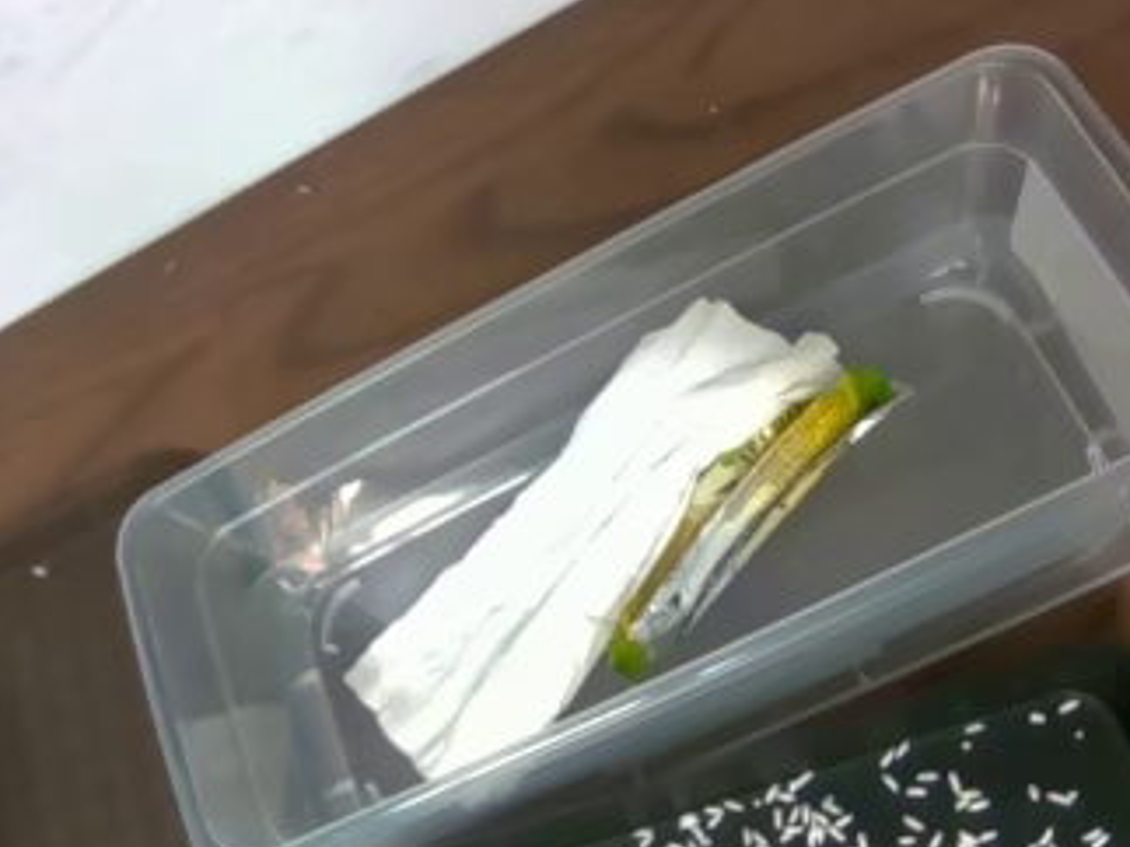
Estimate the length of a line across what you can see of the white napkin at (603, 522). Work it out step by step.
Real span ~ 19.4 cm
Edge pixels: (404, 747), (771, 333)
Apparent span = sqrt((771 - 404)**2 + (747 - 333)**2) = 553 px
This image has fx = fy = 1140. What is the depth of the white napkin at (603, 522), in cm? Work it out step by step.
Depth = focal length * real span / apparent span = 1140 * 19.4 / 553 = 40.0 cm
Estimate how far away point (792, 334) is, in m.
0.401
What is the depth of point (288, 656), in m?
0.433
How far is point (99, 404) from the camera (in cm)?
51.6
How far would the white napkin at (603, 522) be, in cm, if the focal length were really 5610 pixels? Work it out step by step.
Depth = focal length * real span / apparent span = 5610 * 19.4 / 553 = 196.8 cm
